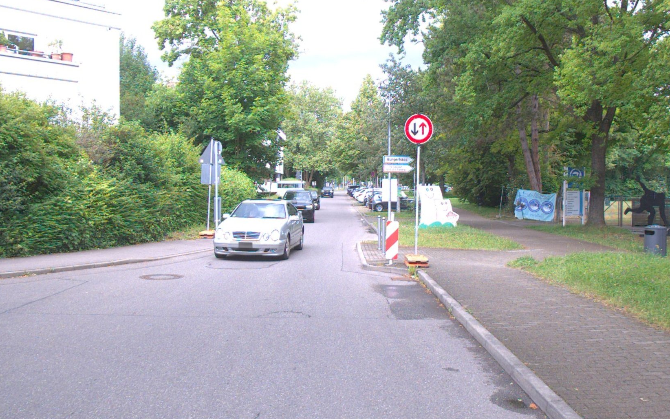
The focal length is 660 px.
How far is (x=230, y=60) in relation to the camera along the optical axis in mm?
34951

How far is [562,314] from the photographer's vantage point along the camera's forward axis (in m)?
7.74

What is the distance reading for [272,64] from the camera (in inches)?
1540

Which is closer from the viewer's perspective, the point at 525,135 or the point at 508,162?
the point at 525,135

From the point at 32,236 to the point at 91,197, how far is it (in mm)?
2032

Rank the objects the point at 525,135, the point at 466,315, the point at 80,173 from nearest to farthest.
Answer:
1. the point at 466,315
2. the point at 80,173
3. the point at 525,135

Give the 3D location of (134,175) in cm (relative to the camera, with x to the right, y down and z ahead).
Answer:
(-534, -86, 1778)

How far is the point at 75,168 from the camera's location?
644 inches

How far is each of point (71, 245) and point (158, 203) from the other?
401 centimetres

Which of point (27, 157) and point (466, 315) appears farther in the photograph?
point (27, 157)

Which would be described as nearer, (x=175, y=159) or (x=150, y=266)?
(x=150, y=266)

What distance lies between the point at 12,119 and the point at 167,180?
624cm

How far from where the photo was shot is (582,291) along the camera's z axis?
927cm

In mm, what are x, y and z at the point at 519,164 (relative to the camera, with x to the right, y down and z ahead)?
(12590, -2925, 44479)

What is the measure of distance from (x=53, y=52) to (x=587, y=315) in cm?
2360

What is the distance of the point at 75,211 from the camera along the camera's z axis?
1503 cm

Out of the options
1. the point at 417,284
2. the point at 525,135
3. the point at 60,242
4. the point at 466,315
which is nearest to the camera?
the point at 466,315

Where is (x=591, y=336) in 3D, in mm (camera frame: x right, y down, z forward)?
(2576, 1221, 6543)

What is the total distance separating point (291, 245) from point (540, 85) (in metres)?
17.0

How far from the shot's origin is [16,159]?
13598 mm

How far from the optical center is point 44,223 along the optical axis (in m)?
14.5

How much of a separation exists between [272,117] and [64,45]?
15625mm

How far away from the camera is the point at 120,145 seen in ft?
57.8
